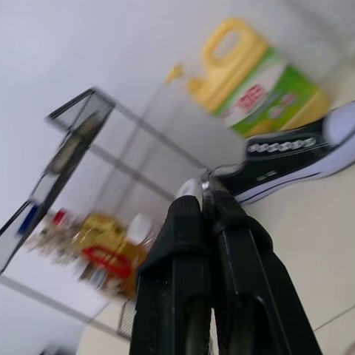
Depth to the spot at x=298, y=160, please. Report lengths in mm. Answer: The spot at x=298, y=160 sits 424 millimeters from the camera.
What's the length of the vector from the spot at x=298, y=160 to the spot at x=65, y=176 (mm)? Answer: The spot at x=65, y=176 lies at a distance from the spot at x=298, y=160 of about 346 millimeters.
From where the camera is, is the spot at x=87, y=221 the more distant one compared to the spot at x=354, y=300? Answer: Yes
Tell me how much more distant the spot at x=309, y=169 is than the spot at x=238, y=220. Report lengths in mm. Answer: How much farther the spot at x=309, y=169 is than the spot at x=238, y=220 from the camera: 348 millimeters.
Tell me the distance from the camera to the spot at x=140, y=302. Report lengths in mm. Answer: The picture puts the spot at x=140, y=302 at a depth of 61 millimeters.
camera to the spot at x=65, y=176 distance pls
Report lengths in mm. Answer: Measured from the camera, the spot at x=65, y=176 is 442 millimeters away.
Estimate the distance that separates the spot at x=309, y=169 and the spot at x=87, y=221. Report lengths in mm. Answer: Measured in 3D, the distance from the spot at x=309, y=169 to the spot at x=87, y=221 is 390 millimeters.
